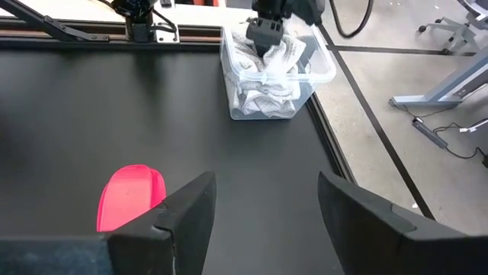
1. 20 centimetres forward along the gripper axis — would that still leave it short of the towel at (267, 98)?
yes
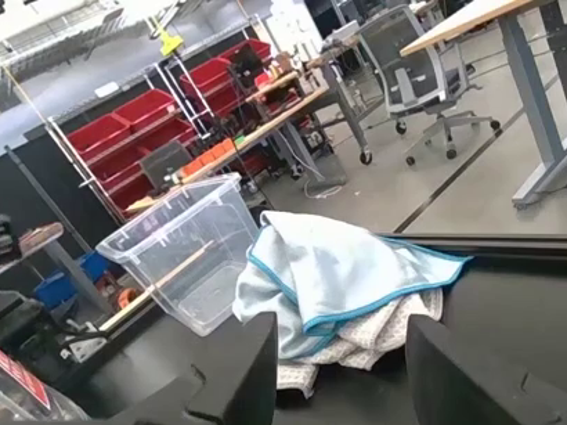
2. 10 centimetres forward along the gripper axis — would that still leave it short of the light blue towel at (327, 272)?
yes
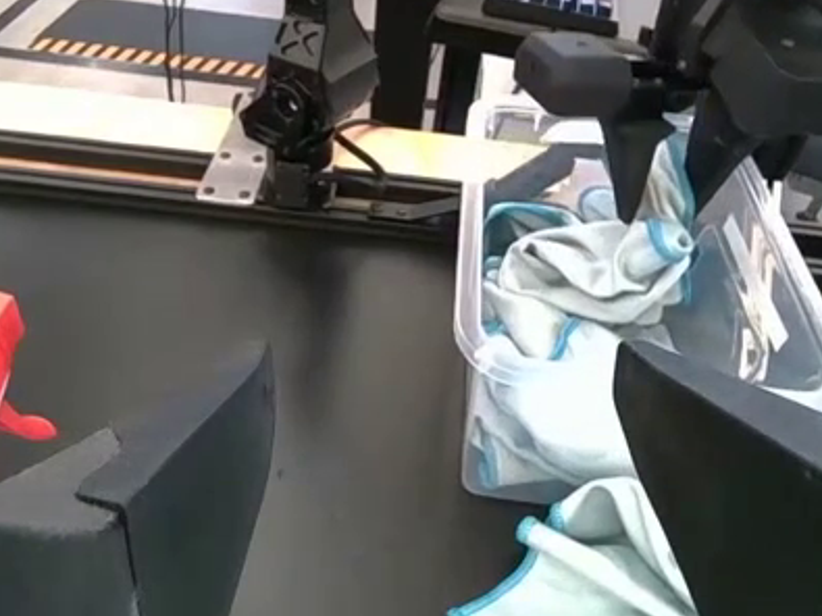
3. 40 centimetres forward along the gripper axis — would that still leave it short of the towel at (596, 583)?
no
